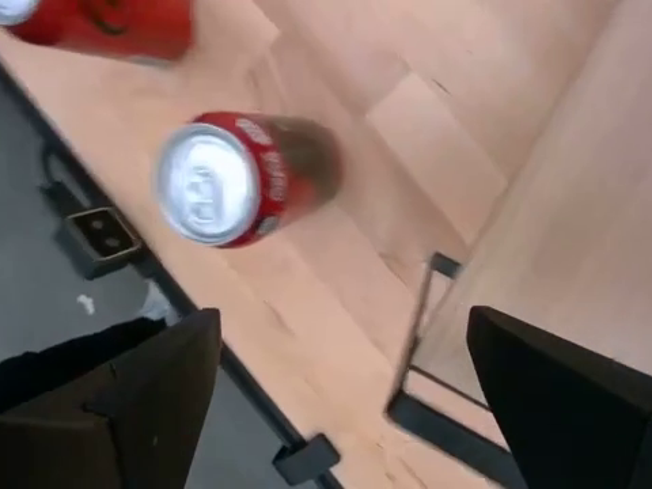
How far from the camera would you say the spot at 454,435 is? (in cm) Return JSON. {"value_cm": 12.2}
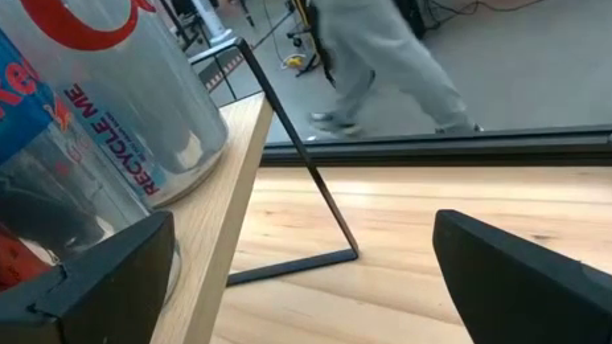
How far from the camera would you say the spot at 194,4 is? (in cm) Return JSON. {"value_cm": 451.8}
